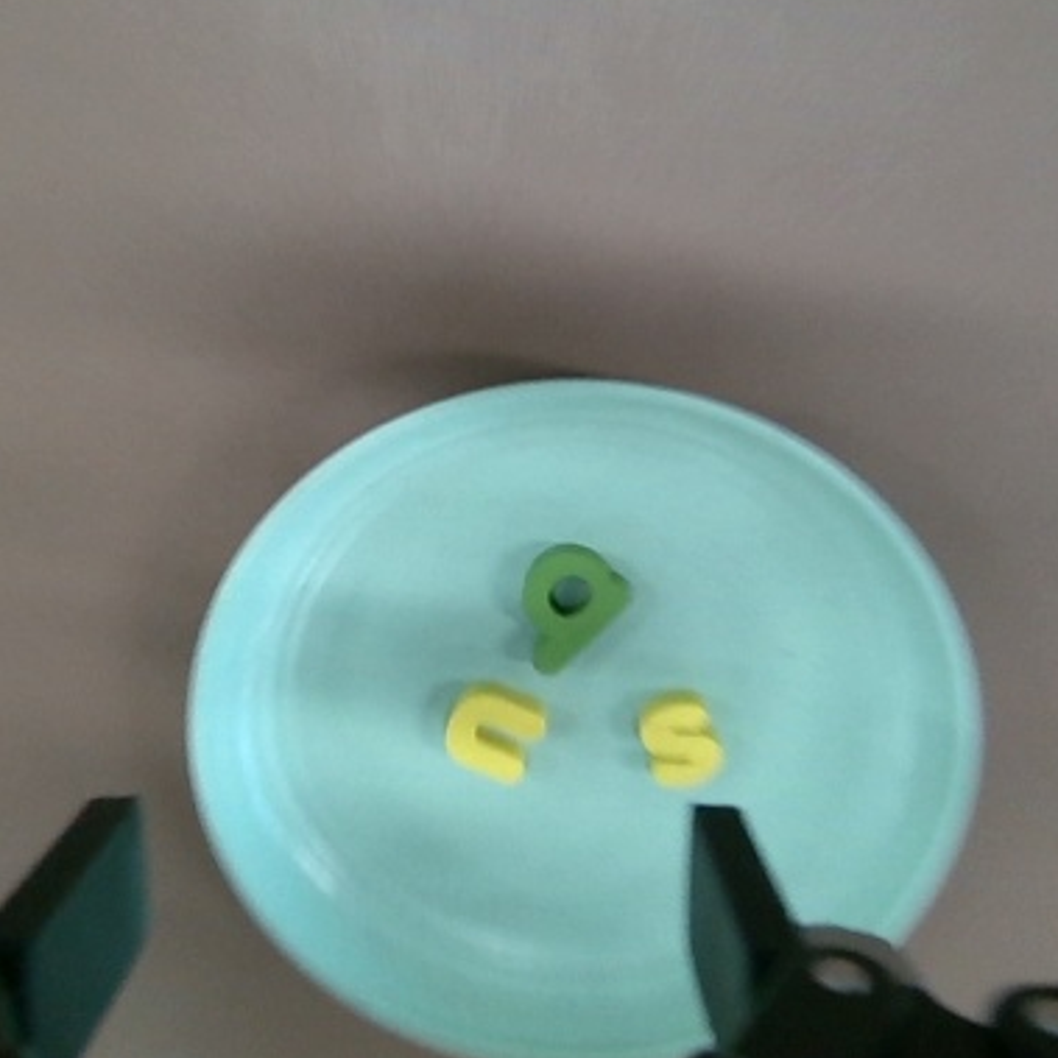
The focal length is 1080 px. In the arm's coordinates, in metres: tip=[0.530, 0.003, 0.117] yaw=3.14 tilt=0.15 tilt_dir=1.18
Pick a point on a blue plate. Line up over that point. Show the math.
Blue plate: pixel (503, 922)
Where the gripper would land: (476, 561)
Offset right in the picture ≈ 0.005 m
Offset up in the picture ≈ -0.111 m
Picture right, in the arm's axes = (cos(yaw), sin(yaw)) = (cos(3.14), sin(3.14)) = (-1.000, 0.002)
Picture up, in the arm's axes = (-sin(yaw), cos(yaw)) = (-0.002, -1.000)
Move = offset right · picture right + offset up · picture up = 0.005 · (-1.000, 0.002) + (-0.111) · (-0.002, -1.000) = (-0.005, 0.111) m
New position = tip + move = (0.530, 0.003) + (-0.005, 0.111) = (0.525, 0.114) m
Distance to move = √((-0.005)² + 0.111²) = 0.111 m
Already lined up (within 0.02 m)? 0.111 ≥ 0.02, so no
